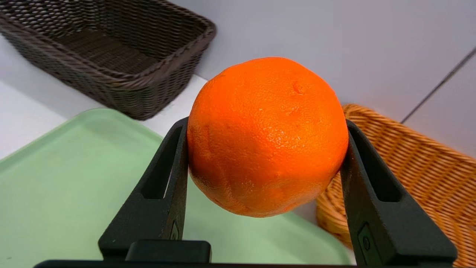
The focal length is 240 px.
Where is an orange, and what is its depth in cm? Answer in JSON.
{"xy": [268, 138], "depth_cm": 8.0}
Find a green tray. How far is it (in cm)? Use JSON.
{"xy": [61, 202], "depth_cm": 25.2}
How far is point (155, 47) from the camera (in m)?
0.426
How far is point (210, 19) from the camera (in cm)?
37.3
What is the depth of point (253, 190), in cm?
8.7
